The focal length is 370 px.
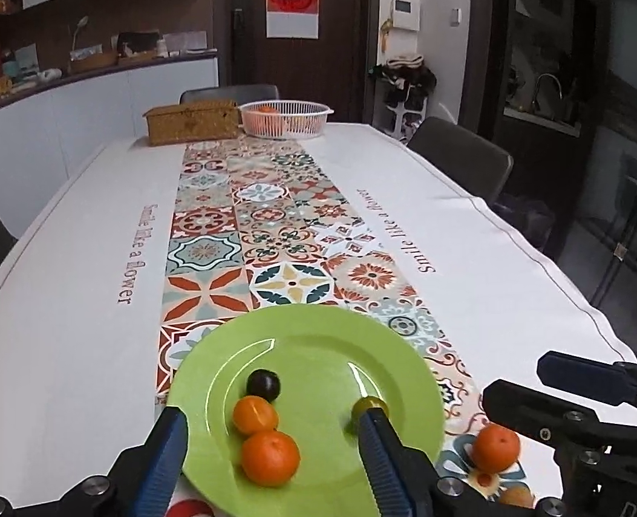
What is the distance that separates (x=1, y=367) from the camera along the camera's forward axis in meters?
0.277

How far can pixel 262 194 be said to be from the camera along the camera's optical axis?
651mm

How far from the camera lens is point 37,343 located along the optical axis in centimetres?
31.4

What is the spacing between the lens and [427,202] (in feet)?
2.227

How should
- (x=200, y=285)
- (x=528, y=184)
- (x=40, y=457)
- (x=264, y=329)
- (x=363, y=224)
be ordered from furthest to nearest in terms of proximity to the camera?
(x=528, y=184) → (x=363, y=224) → (x=200, y=285) → (x=264, y=329) → (x=40, y=457)

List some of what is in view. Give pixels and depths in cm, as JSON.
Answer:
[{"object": "dark plum", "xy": [264, 384], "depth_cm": 27.4}, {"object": "wicker box", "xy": [192, 123], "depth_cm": 93.9}, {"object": "green plate", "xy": [326, 345], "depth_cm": 33.9}, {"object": "white basket", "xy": [287, 118], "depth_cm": 97.5}]

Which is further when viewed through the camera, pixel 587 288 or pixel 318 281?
pixel 587 288

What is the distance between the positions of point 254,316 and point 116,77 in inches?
72.35

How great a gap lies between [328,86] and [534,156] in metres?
1.418

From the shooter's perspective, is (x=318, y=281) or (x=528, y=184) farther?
(x=528, y=184)

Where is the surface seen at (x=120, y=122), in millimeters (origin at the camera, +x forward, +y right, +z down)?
(1674, -1004, -763)

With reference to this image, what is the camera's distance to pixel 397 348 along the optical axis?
1.070 ft

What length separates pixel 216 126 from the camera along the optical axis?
0.963 metres

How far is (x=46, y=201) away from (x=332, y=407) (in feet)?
5.702

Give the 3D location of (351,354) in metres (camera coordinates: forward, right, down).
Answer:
(0.332, 0.031, 0.087)

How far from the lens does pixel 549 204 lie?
7.480 ft

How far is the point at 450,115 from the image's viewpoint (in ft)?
6.401

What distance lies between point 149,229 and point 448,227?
48.0cm
